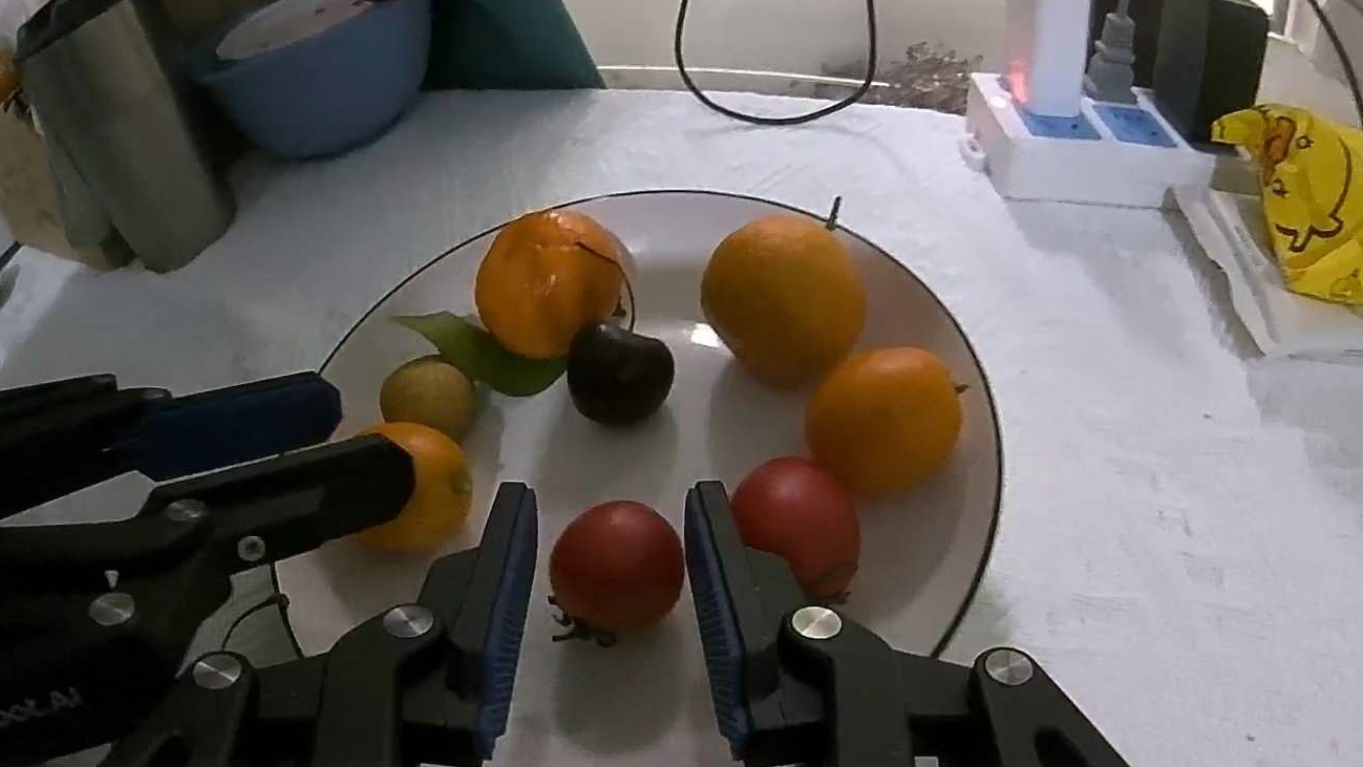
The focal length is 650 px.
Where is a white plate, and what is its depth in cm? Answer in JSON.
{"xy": [979, 454], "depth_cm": 11.8}
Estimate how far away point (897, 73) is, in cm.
136.1
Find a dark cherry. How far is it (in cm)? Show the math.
Location: (621, 375)
Edge pixels: (566, 358), (667, 396)
Size in pixels = √((667 - 566)² + (396 - 358)²) = 108 px
Actual size ≈ 2.7 cm
Depth = focal length × actual size / size in pixels = 650 × 2.7 / 108 = 16.3 cm
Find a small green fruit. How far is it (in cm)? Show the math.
Location: (427, 392)
Edge pixels: (383, 380), (481, 409)
Size in pixels = √((481 - 383)² + (409 - 380)²) = 102 px
Actual size ≈ 2.8 cm
Depth = focal length × actual size / size in pixels = 650 × 2.8 / 102 = 17.8 cm
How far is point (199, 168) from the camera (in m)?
0.284
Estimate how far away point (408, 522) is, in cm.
13.9
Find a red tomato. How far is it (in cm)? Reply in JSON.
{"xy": [616, 566], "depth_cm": 10.6}
